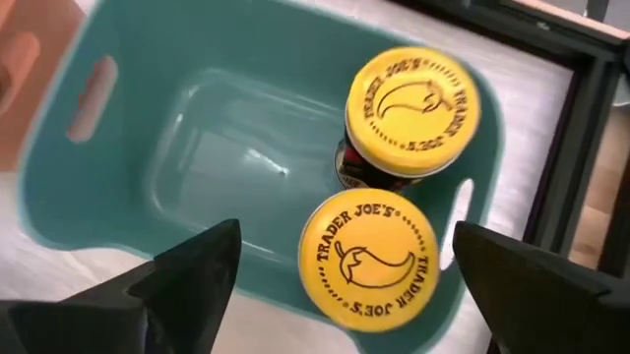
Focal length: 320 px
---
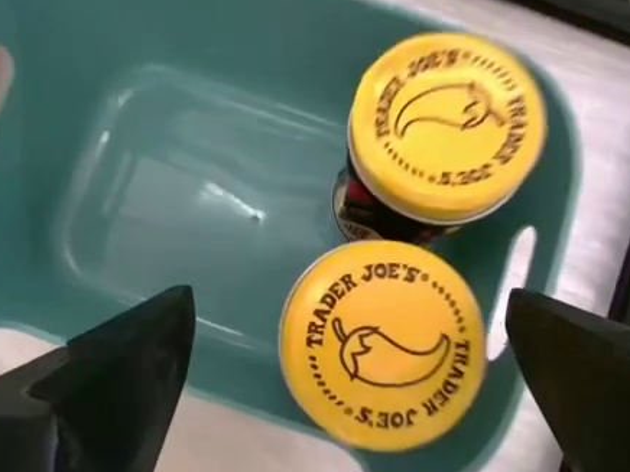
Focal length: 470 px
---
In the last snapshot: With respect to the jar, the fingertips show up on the left side of the frame.
